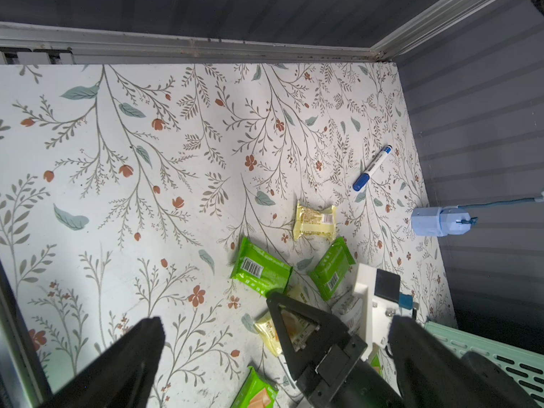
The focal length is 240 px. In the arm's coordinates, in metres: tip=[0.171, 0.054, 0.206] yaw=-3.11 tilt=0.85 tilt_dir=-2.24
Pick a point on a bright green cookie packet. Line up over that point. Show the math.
Bright green cookie packet: pixel (257, 393)
Going straight down, the gripper lands at: (161, 267)
Gap right in the picture: about 0.108 m
Gap up in the picture: about -0.141 m
Picture right, in the arm's axes = (cos(yaw), sin(yaw)) = (cos(-3.11), sin(-3.11)) = (-1.000, -0.032)
Picture up, in the arm's axes = (-sin(yaw), cos(yaw)) = (0.032, -1.000)
Move = gap right * picture right + gap up * picture up = 0.108 * (-1.000, -0.032) + (-0.141) * (0.032, -1.000) = (-0.113, 0.138) m
New position = tip + move = (0.171, 0.054) + (-0.113, 0.138) = (0.058, 0.192) m
Distance to move = sqrt((-0.113)^2 + 0.138^2) = 0.178 m
Lined up already (within 0.02 m)? 0.178 >= 0.02, so no
